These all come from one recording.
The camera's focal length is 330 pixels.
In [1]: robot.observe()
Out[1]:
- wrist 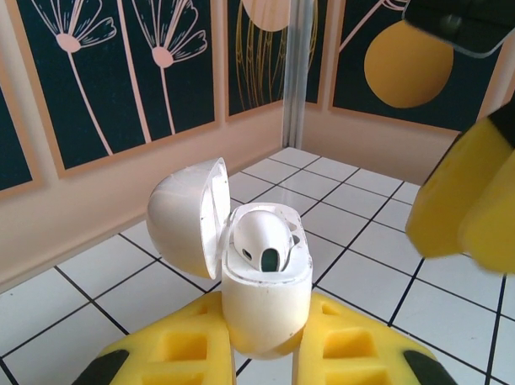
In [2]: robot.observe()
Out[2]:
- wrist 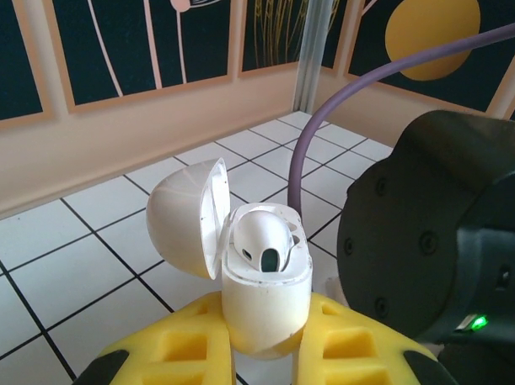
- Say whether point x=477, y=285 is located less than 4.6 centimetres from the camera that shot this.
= No.
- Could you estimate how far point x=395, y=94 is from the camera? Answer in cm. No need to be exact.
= 76
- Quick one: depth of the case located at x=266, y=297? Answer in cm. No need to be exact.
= 7
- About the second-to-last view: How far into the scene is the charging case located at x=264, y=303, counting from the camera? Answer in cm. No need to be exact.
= 7
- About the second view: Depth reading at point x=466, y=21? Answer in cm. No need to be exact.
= 63
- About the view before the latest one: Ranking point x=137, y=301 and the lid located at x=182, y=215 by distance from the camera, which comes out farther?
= point x=137, y=301
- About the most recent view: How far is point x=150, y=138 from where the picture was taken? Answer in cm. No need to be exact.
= 61
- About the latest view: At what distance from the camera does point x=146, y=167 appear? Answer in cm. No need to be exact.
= 56
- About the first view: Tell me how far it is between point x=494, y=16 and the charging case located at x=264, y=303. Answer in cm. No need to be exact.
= 14
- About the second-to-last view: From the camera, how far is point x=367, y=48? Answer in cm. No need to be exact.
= 73
